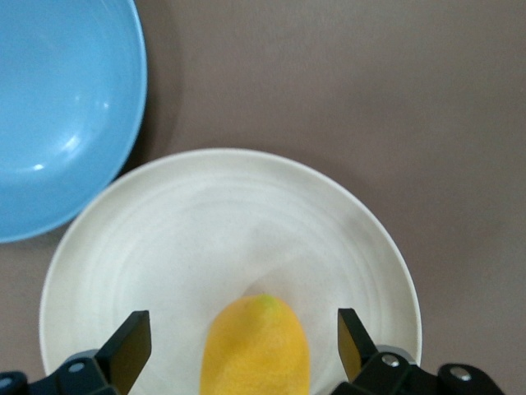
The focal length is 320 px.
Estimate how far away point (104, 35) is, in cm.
18.0
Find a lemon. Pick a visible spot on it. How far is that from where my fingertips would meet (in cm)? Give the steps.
Where the fingertips would meet: pixel (244, 314), depth: about 16.4 cm
Lemon: pixel (256, 349), depth: about 15.7 cm
Ahead = object depth - fingertip depth = 15.7 - 16.4 = -0.7 cm
Right of the fingertips: about 0.7 cm
Down from the fingertips: about 1.5 cm
Distance = sqrt(ahead^2 + right^2 + down^2) = sqrt((-0.7)^2 + 0.7^2 + 1.5^2) = 1.8 cm
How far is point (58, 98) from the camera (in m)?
0.187
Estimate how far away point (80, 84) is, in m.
0.186
